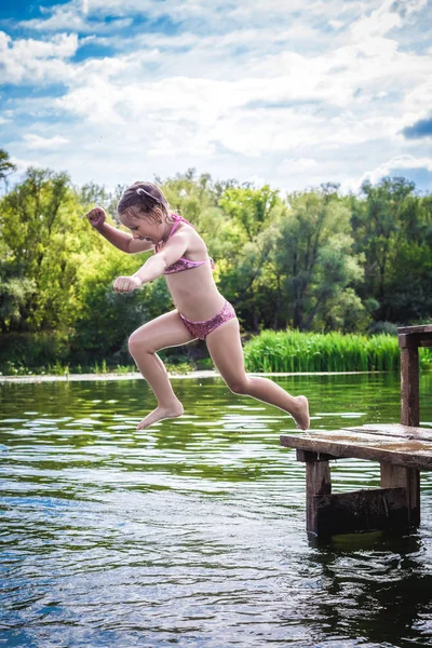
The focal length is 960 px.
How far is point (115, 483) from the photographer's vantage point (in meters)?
10.6

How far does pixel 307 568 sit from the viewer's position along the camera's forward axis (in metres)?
7.03

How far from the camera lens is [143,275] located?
14.6ft

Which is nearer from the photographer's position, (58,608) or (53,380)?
(58,608)

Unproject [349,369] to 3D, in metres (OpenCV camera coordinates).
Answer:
(4.74, 1.63, 33.97)

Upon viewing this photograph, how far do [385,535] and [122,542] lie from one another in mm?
2265

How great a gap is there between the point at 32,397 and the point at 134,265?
2656 centimetres

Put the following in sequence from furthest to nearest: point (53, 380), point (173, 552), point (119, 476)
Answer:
point (53, 380) > point (119, 476) > point (173, 552)

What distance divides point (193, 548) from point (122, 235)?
9.86ft

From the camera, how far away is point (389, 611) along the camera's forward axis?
598 centimetres

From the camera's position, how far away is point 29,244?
176ft

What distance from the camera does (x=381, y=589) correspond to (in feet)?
21.3

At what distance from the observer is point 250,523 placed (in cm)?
844

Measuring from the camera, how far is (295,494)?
991 centimetres

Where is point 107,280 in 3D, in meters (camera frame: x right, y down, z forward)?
(-5.64, -2.27, 49.72)

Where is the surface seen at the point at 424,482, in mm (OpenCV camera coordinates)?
(2322, 1758, 10633)

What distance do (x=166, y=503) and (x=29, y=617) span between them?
349 cm

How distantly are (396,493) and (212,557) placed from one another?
1972mm

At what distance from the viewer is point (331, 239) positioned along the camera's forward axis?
2196 inches

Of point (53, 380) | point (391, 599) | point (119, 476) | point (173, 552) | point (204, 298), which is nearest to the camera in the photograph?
point (204, 298)

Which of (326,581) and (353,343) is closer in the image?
(326,581)

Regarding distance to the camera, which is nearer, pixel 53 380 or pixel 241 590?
pixel 241 590

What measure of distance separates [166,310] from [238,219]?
18.0 metres
